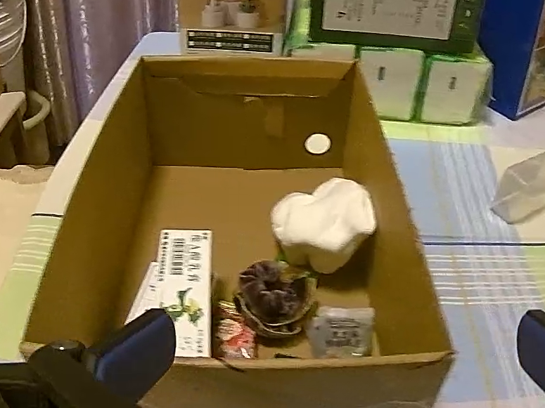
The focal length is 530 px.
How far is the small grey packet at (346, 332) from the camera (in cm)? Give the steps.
Physical size ≈ 5.0 cm
Opposite edges: (306, 332), (373, 332)
Apparent size = 373 - 306 = 67 px
Depth = focal length * physical size / apparent size = 530 * 5.0 / 67 = 39.6 cm
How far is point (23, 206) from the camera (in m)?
0.839
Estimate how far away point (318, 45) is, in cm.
60.6
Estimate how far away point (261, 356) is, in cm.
37.3
